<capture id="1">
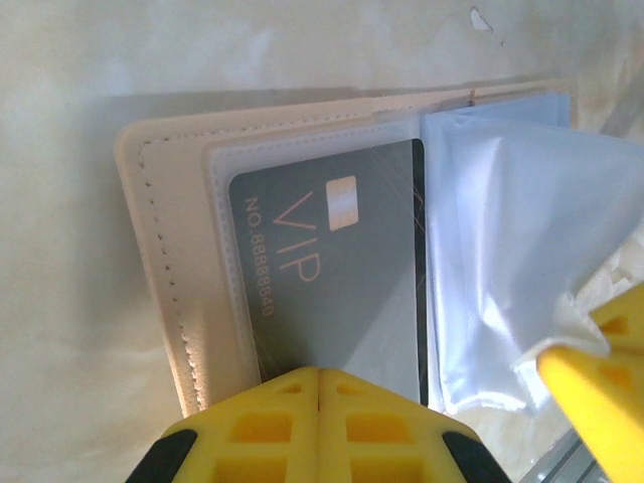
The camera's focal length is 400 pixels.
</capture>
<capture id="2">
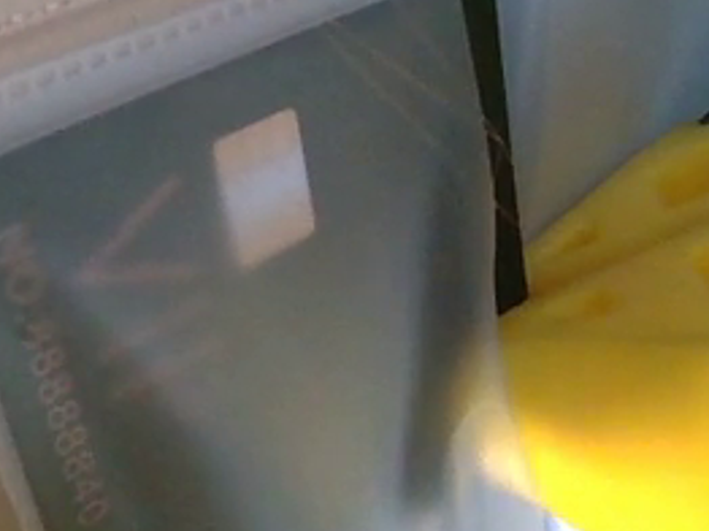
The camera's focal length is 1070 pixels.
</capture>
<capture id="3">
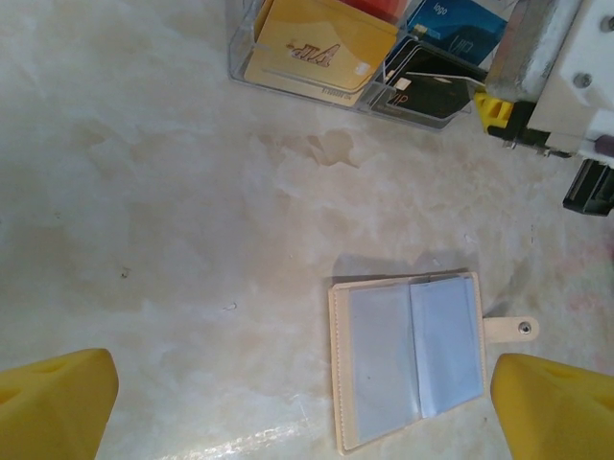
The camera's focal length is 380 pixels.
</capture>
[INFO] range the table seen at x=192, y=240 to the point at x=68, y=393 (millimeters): 126
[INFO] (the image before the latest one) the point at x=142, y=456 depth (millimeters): 85
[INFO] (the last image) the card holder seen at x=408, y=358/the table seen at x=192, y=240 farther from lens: card holder
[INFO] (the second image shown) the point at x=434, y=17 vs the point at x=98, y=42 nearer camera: point at x=98, y=42
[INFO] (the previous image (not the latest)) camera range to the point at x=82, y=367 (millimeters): 80
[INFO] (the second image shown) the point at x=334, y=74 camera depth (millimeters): 93
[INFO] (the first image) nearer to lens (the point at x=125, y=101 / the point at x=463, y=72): point at x=125, y=101
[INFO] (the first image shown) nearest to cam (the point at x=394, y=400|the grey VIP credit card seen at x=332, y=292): point at x=394, y=400
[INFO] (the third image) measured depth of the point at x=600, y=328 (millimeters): 462
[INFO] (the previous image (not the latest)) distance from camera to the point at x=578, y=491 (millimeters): 104
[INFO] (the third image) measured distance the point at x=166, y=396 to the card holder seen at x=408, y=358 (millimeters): 164
